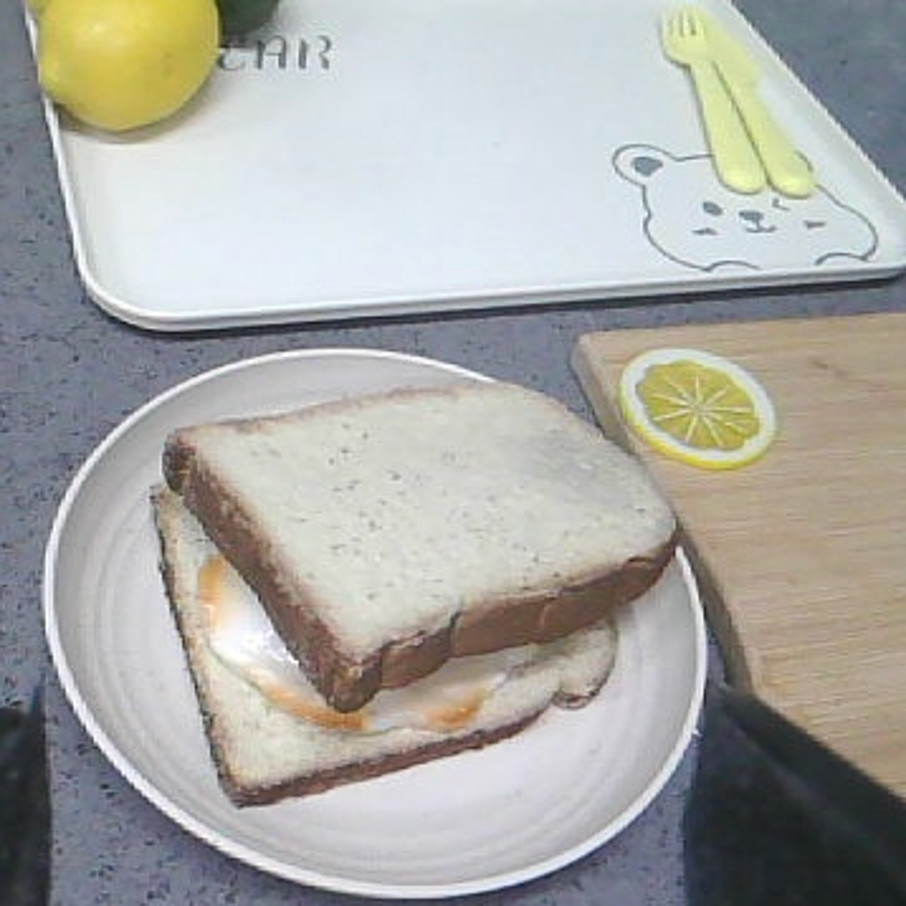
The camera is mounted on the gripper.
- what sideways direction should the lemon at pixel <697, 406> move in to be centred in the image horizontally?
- left
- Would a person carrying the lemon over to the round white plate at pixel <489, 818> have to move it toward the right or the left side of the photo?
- left
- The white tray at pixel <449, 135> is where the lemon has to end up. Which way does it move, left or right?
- left
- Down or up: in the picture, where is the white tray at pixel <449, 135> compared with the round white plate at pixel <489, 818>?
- up
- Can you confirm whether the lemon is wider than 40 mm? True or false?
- true
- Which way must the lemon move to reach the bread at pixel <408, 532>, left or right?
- left
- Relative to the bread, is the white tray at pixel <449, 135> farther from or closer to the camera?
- farther
